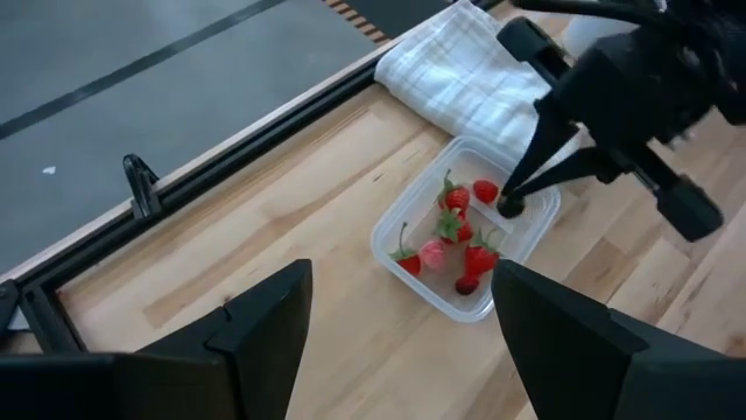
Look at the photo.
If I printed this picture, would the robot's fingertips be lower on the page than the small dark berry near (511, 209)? Yes.
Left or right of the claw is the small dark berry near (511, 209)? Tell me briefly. From what I can see, right.
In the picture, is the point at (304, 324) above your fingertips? No.
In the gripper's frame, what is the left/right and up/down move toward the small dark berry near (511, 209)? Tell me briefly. You'd move 134 mm to the right and 79 mm down.
